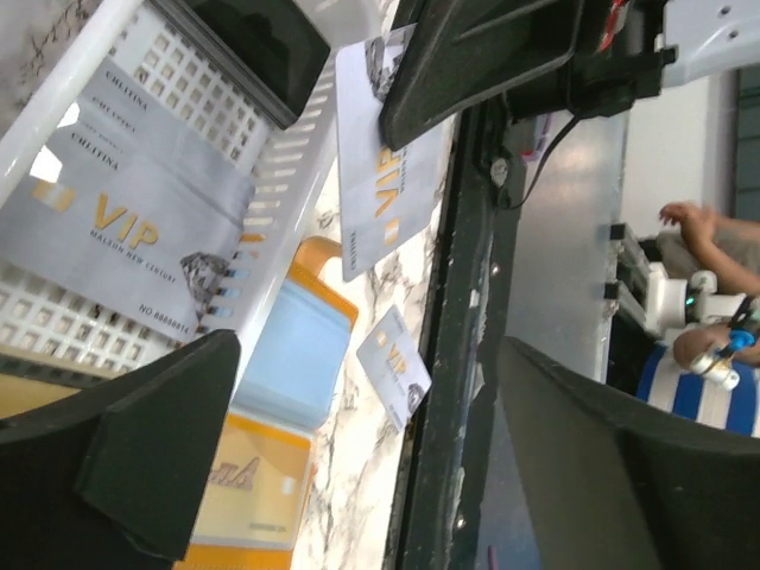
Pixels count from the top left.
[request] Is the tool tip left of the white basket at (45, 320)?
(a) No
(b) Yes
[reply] a
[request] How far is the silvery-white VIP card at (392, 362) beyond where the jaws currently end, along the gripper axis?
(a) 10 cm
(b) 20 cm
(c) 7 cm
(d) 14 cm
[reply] a
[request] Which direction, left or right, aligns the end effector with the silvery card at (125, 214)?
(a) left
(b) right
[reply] a
